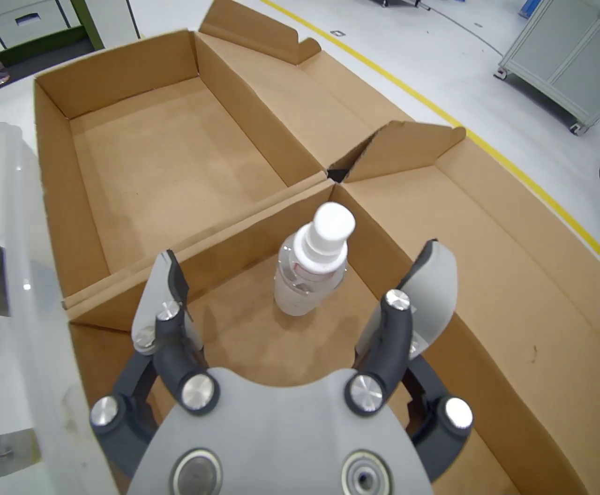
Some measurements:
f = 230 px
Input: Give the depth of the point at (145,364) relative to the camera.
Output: 7.9 cm
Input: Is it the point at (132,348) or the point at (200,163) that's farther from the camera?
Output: the point at (200,163)
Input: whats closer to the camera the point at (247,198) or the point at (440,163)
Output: the point at (247,198)
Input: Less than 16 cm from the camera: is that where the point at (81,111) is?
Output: no
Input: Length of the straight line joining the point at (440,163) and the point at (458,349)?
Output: 25.3 cm
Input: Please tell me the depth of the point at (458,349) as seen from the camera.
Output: 15.7 cm
